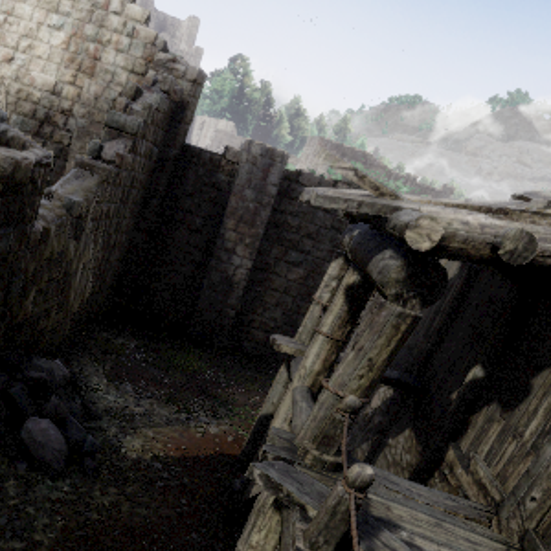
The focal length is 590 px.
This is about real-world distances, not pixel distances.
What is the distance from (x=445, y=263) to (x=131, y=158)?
757 centimetres

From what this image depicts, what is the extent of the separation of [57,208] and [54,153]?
6.71 meters

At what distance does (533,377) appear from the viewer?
24.4ft

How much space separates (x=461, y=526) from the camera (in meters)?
5.98

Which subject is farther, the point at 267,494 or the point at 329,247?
the point at 329,247

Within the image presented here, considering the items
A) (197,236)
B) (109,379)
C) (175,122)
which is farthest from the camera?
(197,236)

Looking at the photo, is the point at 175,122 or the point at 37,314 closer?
the point at 37,314

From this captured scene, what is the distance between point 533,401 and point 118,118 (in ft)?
35.3

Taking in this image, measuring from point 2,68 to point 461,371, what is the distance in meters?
15.2

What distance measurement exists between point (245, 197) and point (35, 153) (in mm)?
10276

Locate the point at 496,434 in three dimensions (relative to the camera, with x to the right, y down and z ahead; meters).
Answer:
(2.58, 1.95, 7.54)

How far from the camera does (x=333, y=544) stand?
452 centimetres

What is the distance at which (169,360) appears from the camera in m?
15.6

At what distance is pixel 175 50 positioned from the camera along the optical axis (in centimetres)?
8026

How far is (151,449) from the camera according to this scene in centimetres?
1039

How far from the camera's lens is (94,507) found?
7.92 meters

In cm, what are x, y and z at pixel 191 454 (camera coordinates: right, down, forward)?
(-161, 340, 1076)

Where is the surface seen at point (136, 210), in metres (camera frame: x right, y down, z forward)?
(-4.01, -1.83, 16.51)

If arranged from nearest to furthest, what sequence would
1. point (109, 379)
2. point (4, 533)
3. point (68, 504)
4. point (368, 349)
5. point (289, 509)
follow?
point (289, 509) → point (368, 349) → point (4, 533) → point (68, 504) → point (109, 379)

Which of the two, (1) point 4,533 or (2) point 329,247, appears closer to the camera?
(1) point 4,533

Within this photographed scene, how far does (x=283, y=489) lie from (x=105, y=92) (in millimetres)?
14610

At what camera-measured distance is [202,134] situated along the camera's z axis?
7392 centimetres

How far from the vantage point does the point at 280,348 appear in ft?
33.1
